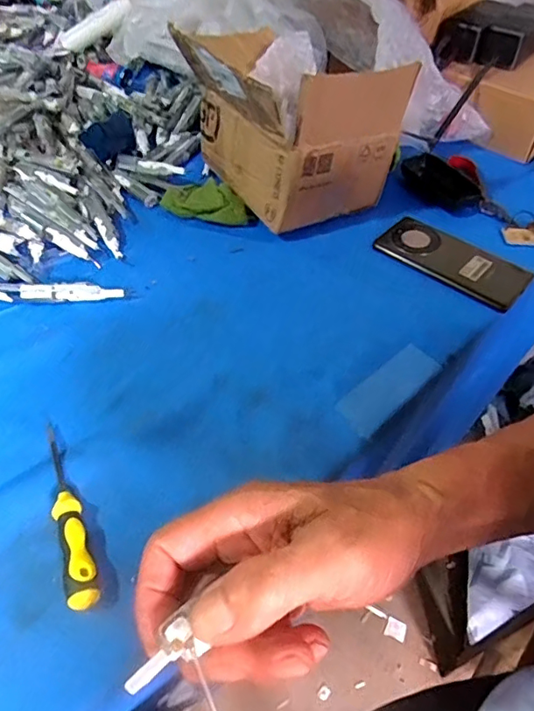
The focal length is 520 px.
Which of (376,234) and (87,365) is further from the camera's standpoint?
(376,234)

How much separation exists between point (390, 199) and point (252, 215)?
180 mm

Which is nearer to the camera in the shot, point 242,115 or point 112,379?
point 112,379

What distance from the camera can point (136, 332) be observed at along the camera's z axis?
1.706ft

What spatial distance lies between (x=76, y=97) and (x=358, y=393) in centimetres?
69.2

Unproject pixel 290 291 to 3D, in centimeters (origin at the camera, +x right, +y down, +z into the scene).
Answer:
(2.5, -6.8, 55.0)

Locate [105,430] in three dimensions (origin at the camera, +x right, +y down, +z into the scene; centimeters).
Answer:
(-13.9, 6.5, 44.3)

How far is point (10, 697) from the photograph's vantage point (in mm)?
313

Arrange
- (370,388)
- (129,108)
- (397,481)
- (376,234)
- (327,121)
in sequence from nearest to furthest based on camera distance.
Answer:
(397,481) → (370,388) → (327,121) → (376,234) → (129,108)

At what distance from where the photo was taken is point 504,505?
0.894ft

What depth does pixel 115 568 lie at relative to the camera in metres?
0.363

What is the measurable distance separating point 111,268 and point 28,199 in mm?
134

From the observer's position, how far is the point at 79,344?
19.85 inches

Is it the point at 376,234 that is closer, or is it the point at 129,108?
the point at 376,234

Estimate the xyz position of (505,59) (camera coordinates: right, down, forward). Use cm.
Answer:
(33.7, -41.9, 73.8)

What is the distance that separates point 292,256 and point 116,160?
0.290 m

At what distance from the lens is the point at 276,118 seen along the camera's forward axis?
0.496 metres

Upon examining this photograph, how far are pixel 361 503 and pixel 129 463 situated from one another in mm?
252

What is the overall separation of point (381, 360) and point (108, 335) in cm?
26.7

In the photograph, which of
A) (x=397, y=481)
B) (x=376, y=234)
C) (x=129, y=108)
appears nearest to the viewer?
(x=397, y=481)

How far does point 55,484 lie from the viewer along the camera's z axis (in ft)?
1.323

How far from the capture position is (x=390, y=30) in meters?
0.620

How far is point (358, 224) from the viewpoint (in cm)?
61.9
